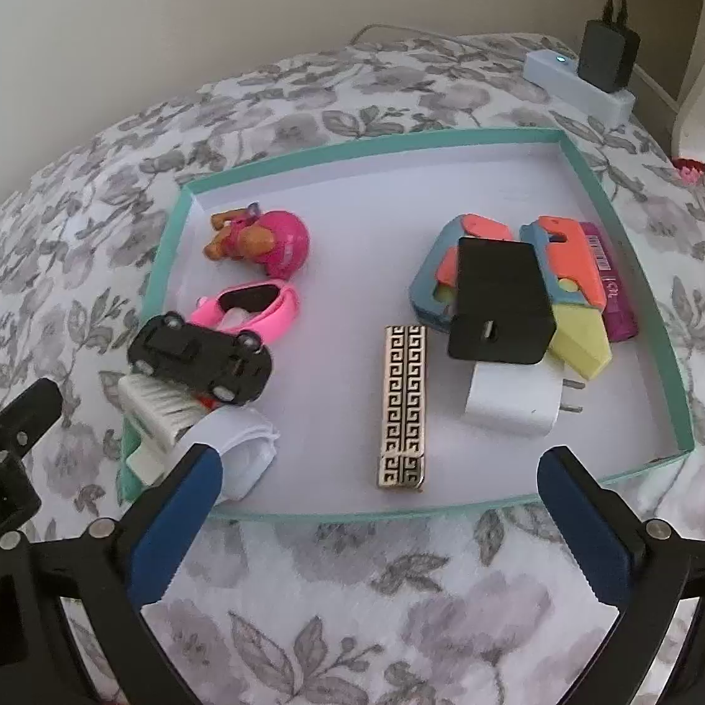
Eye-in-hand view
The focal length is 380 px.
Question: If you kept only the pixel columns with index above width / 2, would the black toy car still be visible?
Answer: No

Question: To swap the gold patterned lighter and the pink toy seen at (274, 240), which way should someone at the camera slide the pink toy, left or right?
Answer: Right

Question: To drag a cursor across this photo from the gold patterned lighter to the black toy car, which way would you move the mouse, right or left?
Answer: Left

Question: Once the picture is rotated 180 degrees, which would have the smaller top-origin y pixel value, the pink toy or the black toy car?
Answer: The black toy car

